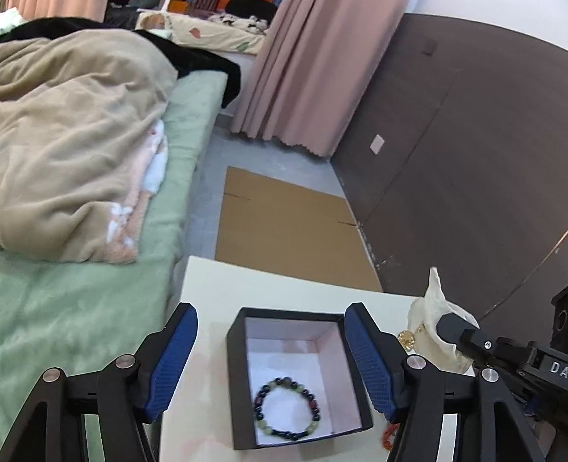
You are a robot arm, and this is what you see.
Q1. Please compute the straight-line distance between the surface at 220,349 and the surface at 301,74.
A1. 150.8 cm

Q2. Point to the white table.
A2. 222,286

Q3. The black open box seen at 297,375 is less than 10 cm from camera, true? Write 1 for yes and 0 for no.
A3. 0

